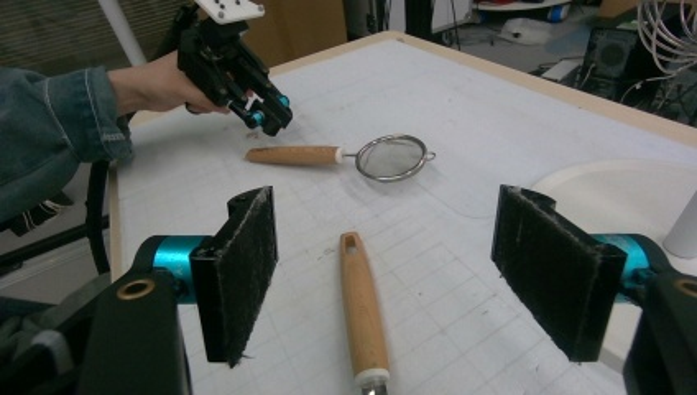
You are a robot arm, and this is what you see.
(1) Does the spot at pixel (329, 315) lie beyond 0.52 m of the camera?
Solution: nope
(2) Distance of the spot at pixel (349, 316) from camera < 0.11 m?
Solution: nope
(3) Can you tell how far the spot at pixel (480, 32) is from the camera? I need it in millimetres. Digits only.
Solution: 2522
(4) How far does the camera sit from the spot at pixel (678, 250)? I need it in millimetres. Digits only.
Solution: 232
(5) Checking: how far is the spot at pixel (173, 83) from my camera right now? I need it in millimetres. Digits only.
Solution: 390
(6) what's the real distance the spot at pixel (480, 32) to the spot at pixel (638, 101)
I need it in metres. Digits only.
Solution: 1.397
